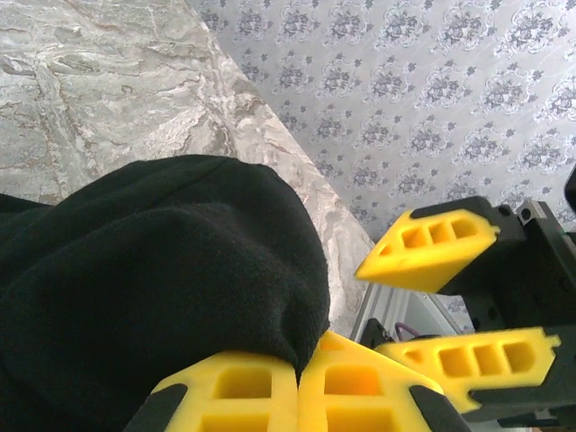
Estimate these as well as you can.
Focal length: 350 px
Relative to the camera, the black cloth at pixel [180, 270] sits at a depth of 0.087 m.
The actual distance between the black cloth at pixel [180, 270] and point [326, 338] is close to 0.039 m.
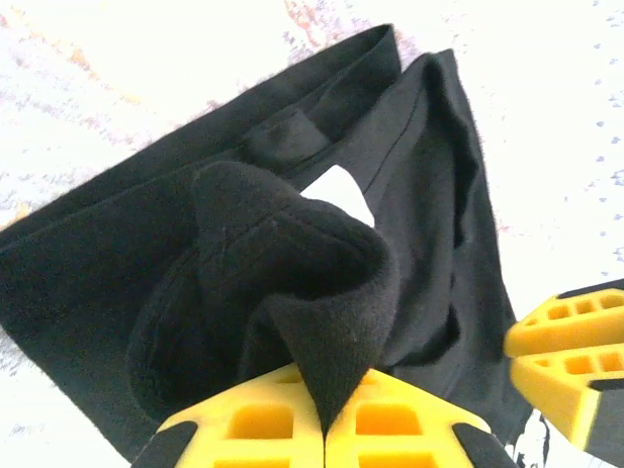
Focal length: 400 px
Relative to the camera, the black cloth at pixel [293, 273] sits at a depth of 0.088 m.
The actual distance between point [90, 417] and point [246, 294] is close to 0.063 m.
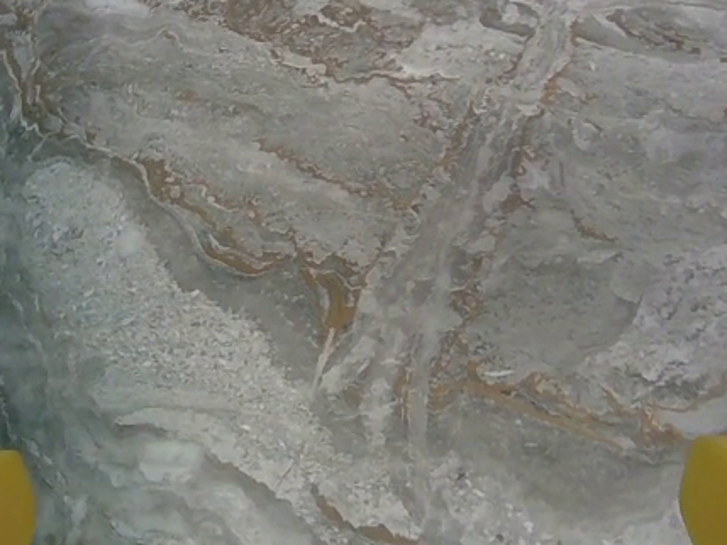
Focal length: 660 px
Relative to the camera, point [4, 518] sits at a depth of 0.090 m.
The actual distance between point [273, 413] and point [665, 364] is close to 0.140 m.
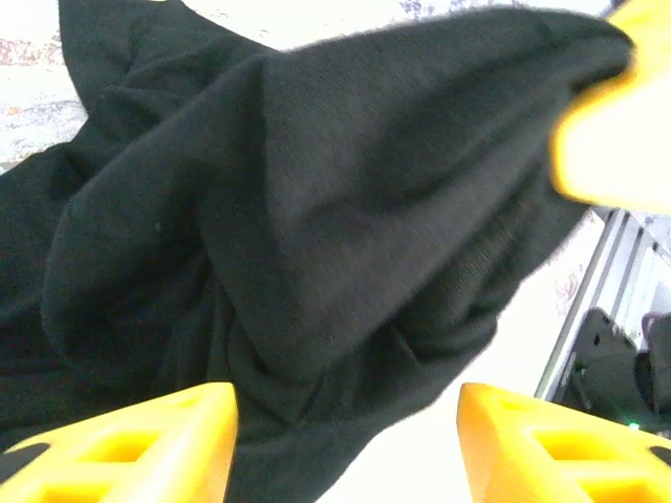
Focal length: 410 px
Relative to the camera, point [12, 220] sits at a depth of 0.235 m.
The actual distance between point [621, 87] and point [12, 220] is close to 0.289 m.
